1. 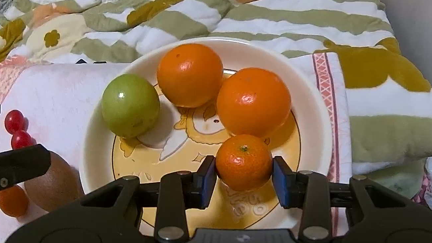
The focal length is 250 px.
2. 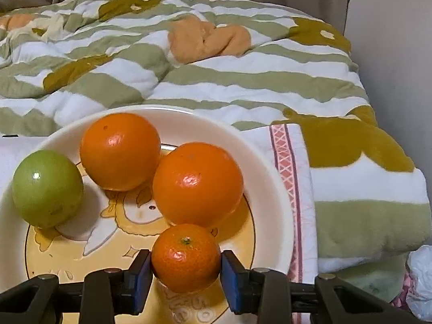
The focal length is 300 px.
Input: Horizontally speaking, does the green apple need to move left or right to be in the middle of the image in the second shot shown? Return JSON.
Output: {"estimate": "right"}
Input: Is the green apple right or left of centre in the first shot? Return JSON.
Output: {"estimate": "left"}
